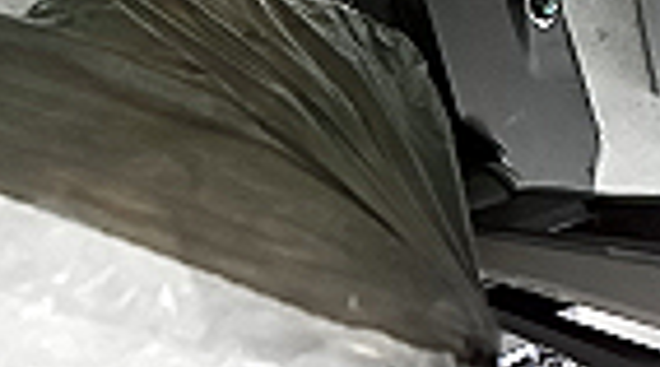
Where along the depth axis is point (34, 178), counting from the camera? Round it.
13 centimeters.
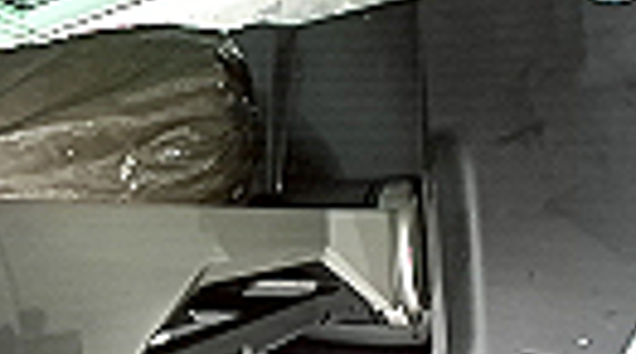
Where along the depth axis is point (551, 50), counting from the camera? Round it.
38 centimeters.
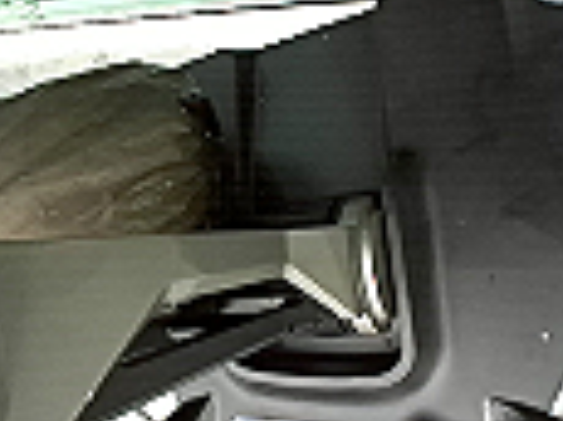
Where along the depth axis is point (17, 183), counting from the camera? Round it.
35 centimeters.
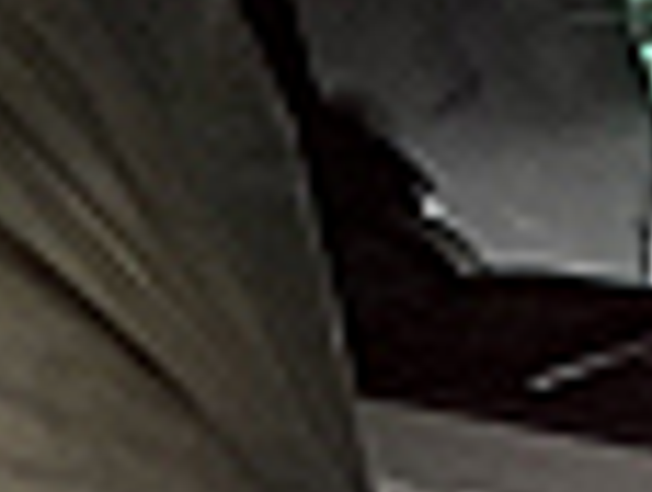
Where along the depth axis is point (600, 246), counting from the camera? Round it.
61 centimeters.
